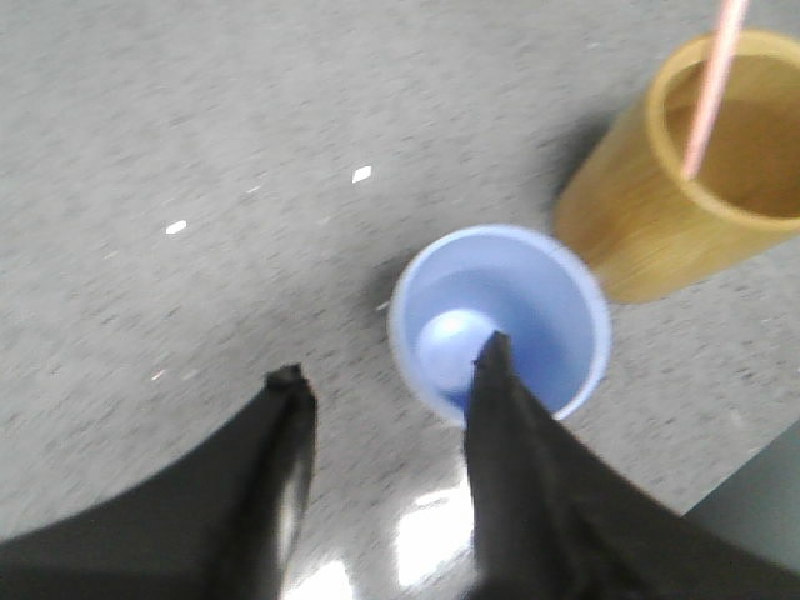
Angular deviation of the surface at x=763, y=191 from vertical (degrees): 3
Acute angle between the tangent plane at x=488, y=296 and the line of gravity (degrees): 8
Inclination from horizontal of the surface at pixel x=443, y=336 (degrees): 8
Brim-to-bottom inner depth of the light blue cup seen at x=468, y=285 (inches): 3.9
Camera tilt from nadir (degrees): 12
